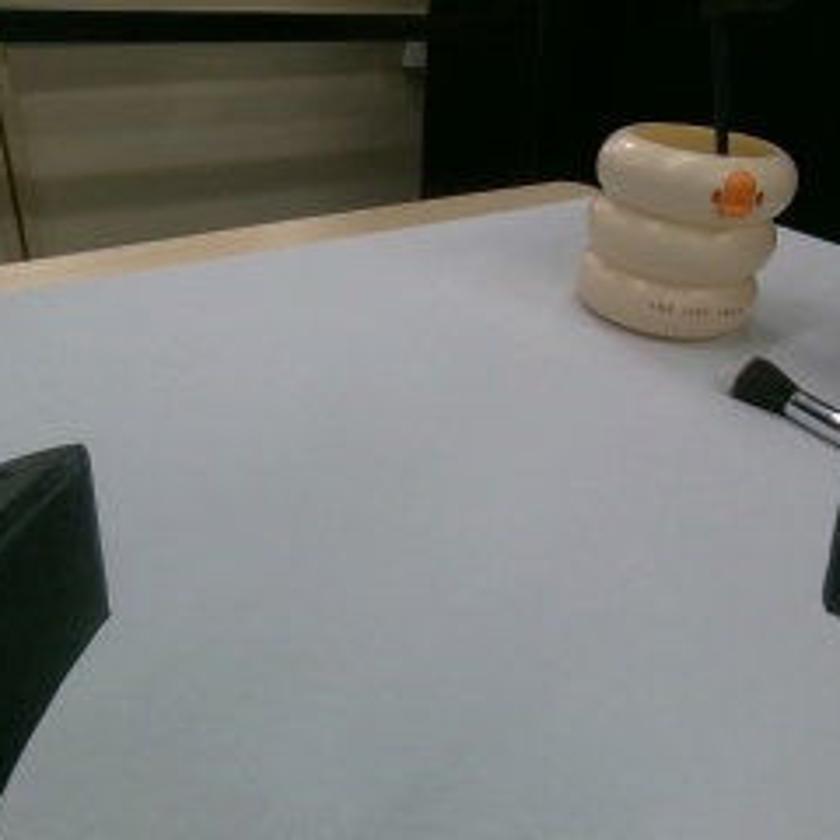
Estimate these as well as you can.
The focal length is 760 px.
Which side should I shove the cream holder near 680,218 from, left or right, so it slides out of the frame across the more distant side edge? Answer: right
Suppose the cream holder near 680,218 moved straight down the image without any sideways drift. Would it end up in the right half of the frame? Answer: yes
